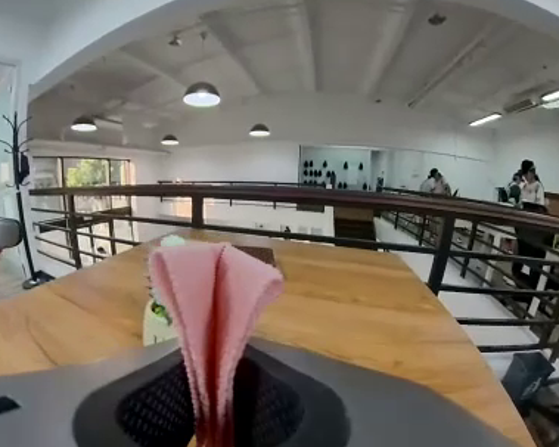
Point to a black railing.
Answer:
(339, 219)

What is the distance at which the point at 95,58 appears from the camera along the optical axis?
3.703 ft

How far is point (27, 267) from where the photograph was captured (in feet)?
4.08

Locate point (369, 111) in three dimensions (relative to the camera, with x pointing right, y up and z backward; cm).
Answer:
(228.2, 269.2, -521.6)

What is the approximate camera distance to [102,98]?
138.03 inches

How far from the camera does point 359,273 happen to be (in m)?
0.68

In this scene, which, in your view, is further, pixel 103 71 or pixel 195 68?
pixel 195 68

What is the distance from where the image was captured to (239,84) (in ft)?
14.75

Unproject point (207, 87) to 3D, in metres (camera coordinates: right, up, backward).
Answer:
(-0.824, 1.711, -2.441)

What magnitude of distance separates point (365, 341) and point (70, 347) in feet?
1.65

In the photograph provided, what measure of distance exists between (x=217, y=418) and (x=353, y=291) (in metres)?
0.54

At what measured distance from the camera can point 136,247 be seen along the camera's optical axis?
2.269 ft

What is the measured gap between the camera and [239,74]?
4.09 m

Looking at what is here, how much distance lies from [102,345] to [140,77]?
16.109 ft

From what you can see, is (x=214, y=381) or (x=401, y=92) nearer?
(x=214, y=381)

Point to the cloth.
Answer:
[211, 298]

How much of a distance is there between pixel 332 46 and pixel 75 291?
460.1cm

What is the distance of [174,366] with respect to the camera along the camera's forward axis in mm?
69

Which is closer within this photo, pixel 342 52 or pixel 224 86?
pixel 342 52

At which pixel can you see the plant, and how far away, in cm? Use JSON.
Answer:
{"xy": [155, 320], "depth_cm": 27.1}
